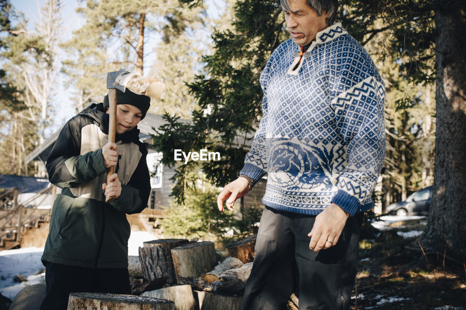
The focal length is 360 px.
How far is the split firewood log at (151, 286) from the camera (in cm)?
363.3
